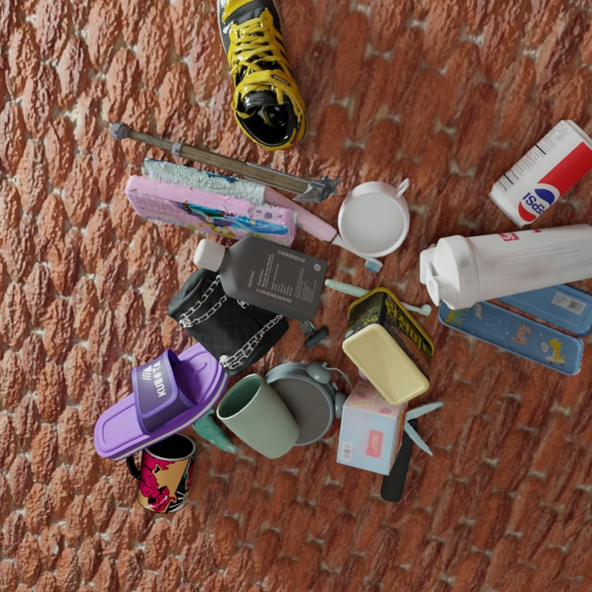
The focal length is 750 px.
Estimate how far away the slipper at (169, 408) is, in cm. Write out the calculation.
Edge pixels: (94, 446), (227, 373)
True size parallel to the image plane ≈ 22.5 cm
Size in pixels = √((227 - 94)² + (446 - 373)²) = 152 px
Depth = focal length · true size / size in pixels = 750 · 22.5 / 152 = 111.0 cm
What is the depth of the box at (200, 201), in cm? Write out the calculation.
Edge pixels: (126, 184), (295, 224)
True size parallel to the image plane ≈ 23.8 cm
Size in pixels = √((295 - 126)² + (224 - 184)²) = 174 px
Depth = focal length · true size / size in pixels = 750 · 23.8 / 174 = 102.6 cm
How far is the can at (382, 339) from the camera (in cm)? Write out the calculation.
Edge pixels: (351, 303), (426, 391)
True size parallel to the image plane ≈ 15.9 cm
Size in pixels = √((426 - 351)² + (391 - 303)²) = 116 px
Depth = focal length · true size / size in pixels = 750 · 15.9 / 116 = 102.8 cm
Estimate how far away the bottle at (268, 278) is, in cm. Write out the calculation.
Edge pixels: (196, 249), (321, 295)
True size parallel to the image plane ≈ 17.8 cm
Size in pixels = √((321 - 196)² + (295 - 249)²) = 133 px
Depth = focal length · true size / size in pixels = 750 · 17.8 / 133 = 100.4 cm
